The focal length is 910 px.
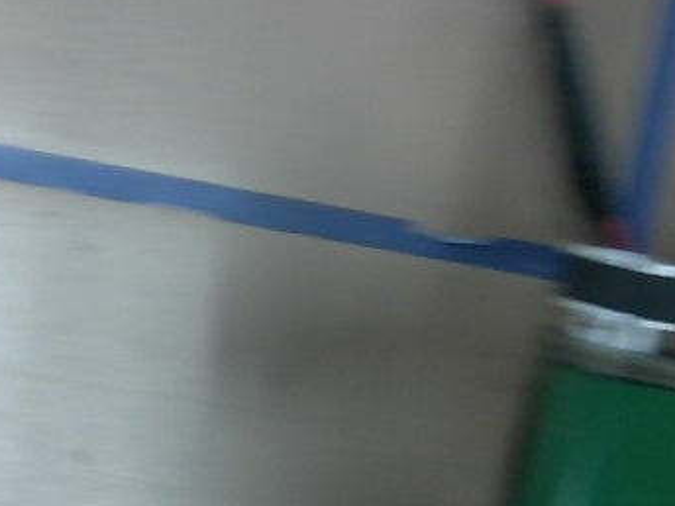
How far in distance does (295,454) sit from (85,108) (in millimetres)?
121

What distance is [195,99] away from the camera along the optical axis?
26.3cm

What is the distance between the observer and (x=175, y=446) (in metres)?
0.276

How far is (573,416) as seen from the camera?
8.24 inches

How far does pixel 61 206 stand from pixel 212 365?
65mm

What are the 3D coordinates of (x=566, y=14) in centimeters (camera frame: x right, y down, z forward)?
(6.4, -6.7, 26.6)

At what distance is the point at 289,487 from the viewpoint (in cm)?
28.0

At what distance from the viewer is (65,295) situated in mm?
267

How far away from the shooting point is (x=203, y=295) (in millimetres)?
270

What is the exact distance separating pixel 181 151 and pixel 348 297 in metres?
0.065

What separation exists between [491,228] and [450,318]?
29 mm

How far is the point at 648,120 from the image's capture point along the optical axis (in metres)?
0.273

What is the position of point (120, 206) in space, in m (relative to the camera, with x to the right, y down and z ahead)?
(-0.064, -0.014, 0.265)

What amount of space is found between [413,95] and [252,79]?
0.046m

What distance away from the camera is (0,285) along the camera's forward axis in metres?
0.266

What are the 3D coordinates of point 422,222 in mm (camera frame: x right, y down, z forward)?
(25, -9, 272)

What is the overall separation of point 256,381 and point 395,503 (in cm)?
5.8

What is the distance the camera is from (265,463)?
27.8cm
